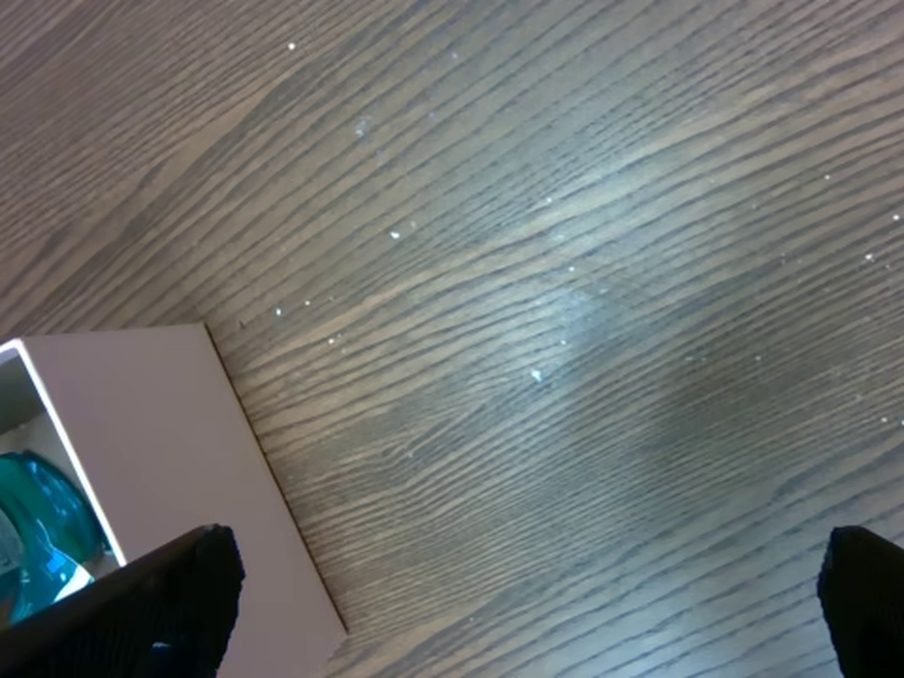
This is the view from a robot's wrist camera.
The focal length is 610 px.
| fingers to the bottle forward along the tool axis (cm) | 16.6 |
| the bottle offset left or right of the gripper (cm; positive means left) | 26.1 |
